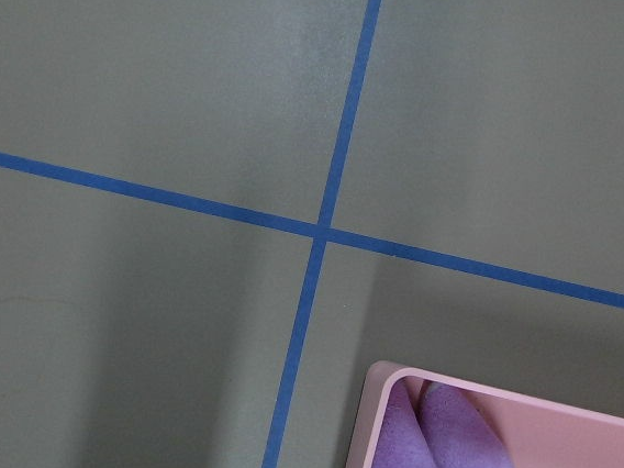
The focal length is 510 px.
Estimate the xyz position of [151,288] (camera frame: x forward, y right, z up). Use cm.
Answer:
(36.6, -11.6, -3.9)

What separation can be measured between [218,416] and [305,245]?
137mm

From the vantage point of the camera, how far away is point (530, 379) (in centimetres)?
37.3

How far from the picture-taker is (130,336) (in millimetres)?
362

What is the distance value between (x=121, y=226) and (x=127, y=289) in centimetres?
4.6

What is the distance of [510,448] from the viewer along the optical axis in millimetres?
364

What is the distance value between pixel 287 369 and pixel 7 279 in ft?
0.69

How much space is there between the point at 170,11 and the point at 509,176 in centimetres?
28.8

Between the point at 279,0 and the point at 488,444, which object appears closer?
the point at 488,444

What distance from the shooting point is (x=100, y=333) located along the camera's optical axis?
361 millimetres

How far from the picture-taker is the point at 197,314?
366 mm

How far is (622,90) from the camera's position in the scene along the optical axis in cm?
40.0

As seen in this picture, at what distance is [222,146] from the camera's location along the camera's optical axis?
37.9cm

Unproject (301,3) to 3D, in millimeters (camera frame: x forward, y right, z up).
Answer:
(394, -8, 179)

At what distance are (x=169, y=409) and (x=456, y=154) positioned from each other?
11.07 inches

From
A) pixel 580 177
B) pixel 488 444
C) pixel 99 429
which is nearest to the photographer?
pixel 488 444

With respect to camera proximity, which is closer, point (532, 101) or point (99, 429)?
point (99, 429)

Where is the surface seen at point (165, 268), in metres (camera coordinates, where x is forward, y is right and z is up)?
(0.368, -0.106, -0.025)

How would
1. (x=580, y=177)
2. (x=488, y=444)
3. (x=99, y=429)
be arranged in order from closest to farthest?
(x=488, y=444), (x=99, y=429), (x=580, y=177)

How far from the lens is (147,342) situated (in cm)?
36.2

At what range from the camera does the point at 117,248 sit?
0.37m

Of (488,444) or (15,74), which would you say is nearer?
(488,444)

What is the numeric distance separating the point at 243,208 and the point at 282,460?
0.598 feet
